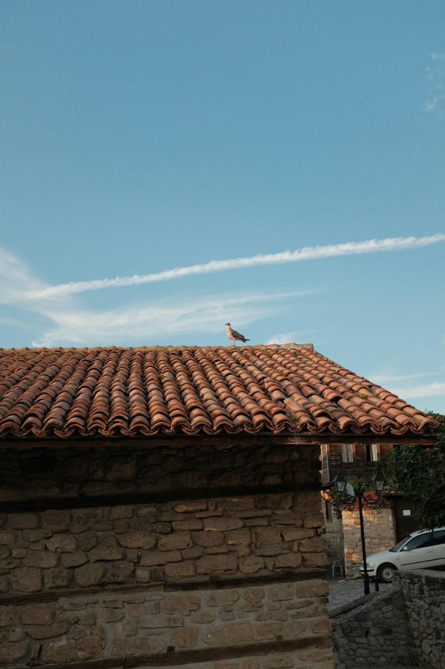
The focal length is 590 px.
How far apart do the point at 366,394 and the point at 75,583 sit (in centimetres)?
339

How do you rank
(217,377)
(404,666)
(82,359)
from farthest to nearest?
1. (404,666)
2. (82,359)
3. (217,377)

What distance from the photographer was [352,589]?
55.4ft

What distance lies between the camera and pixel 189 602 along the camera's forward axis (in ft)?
18.1

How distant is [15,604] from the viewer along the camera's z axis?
5.38 m

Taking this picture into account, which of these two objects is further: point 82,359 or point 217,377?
point 82,359

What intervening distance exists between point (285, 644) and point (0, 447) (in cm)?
319

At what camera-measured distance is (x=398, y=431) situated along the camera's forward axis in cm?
537

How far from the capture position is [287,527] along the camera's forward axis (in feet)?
19.0

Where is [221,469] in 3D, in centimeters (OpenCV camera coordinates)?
(-1, 131, 580)

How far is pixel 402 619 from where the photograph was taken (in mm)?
11992

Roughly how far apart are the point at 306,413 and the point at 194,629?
226cm

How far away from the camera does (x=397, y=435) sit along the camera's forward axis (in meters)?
5.41

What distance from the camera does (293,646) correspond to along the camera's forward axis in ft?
18.3

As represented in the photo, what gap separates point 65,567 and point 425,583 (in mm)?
8046

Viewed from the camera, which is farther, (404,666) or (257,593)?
(404,666)

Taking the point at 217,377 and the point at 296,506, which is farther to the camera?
the point at 217,377

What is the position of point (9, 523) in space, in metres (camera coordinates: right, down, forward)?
(-1.97, 1.75, 5.49)

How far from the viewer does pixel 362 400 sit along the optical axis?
6.00 meters

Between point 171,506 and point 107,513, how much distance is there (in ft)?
1.95

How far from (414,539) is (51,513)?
12933mm

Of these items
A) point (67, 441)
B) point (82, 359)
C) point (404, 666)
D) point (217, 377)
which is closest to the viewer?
point (67, 441)

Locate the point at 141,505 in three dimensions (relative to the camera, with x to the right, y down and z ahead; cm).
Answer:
(-77, 162, 563)
